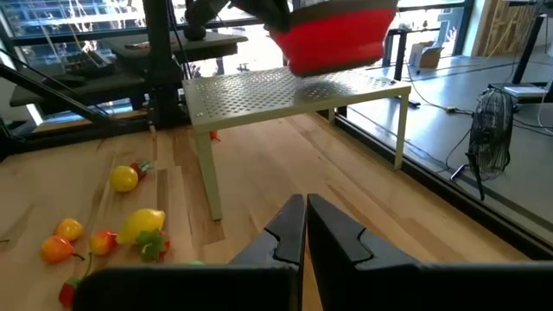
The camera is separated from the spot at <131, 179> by 465 mm.
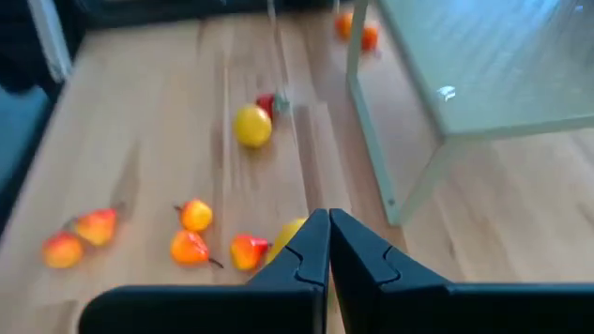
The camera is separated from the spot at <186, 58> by 452 mm.
